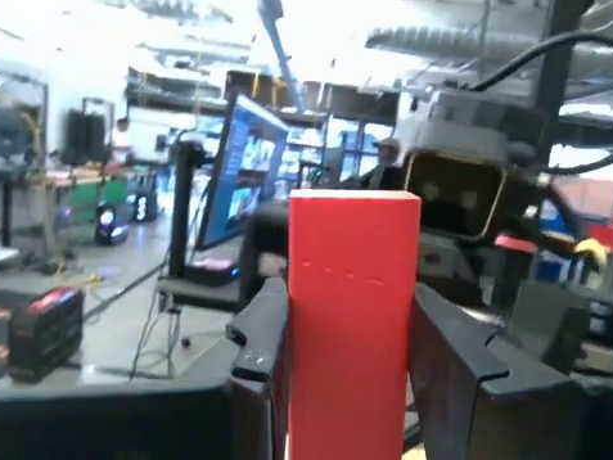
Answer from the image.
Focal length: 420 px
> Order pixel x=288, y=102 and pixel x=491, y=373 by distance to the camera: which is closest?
Looks like pixel x=491, y=373.
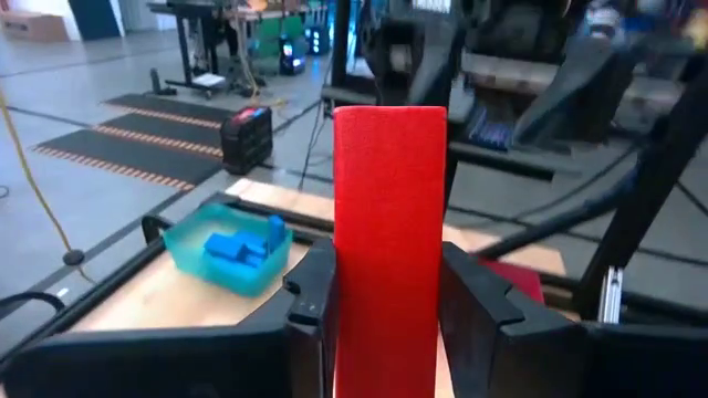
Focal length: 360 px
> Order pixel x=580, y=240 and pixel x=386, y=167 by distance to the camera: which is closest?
Looks like pixel x=386, y=167.
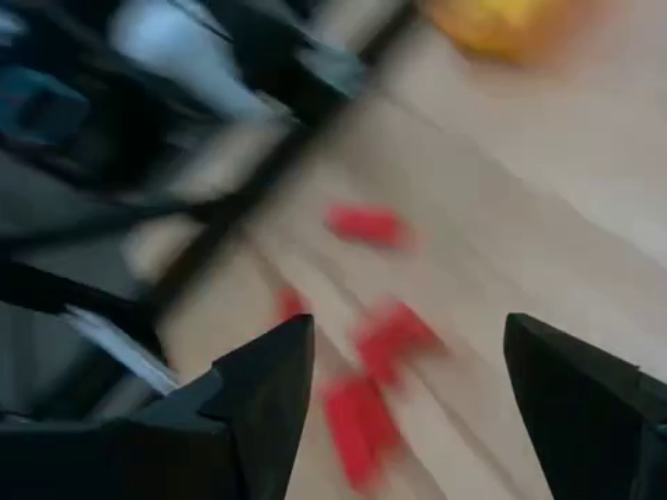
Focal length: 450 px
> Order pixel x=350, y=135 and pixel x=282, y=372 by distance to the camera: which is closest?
Looks like pixel x=282, y=372.
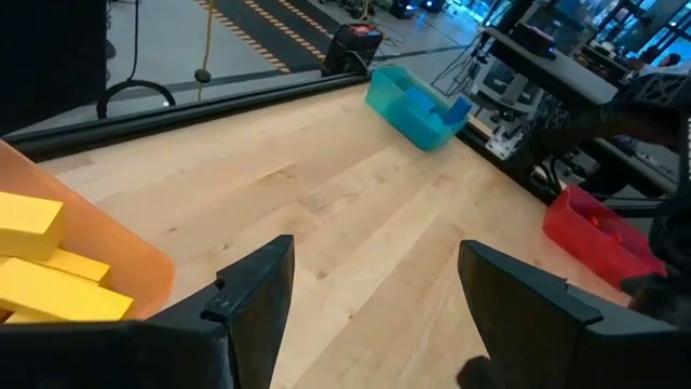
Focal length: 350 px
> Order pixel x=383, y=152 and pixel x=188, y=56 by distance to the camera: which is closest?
Looks like pixel x=383, y=152.
